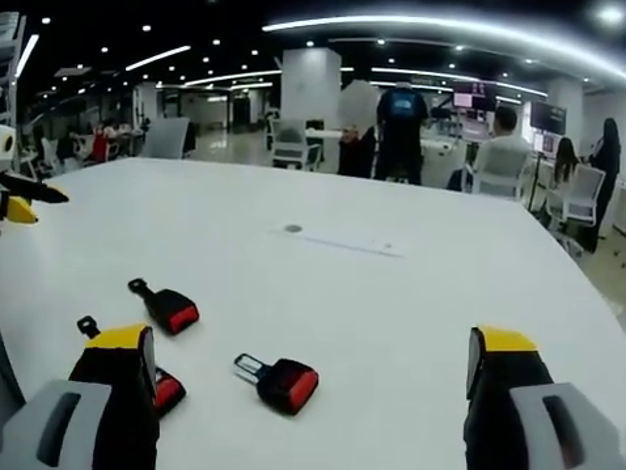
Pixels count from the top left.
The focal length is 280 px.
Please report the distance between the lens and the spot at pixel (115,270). It's roughly 43.0 cm from the lens.
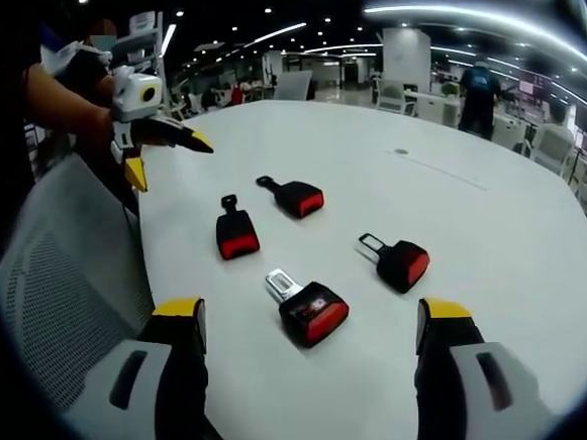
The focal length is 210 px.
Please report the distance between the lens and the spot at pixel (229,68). It's roughly 520.4 cm from the lens.
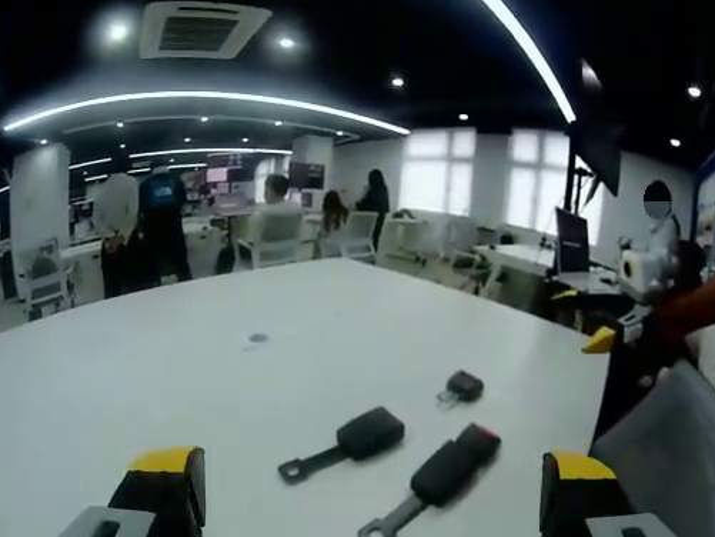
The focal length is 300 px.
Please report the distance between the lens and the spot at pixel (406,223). It's roughly 463.5 cm from the lens.
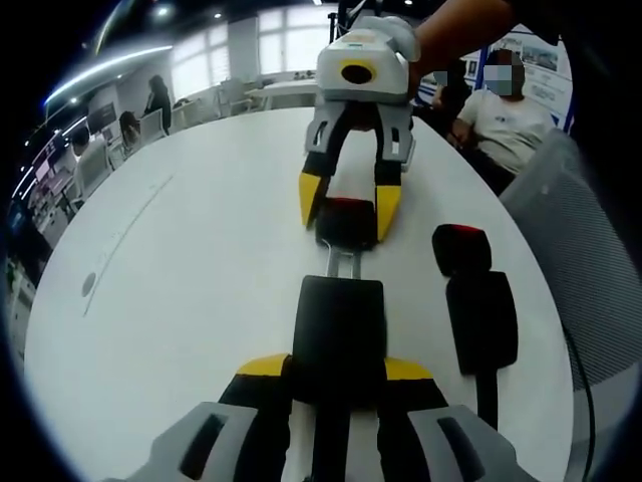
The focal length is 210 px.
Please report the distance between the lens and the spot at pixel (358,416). It's roughly 9.8 cm from the lens.
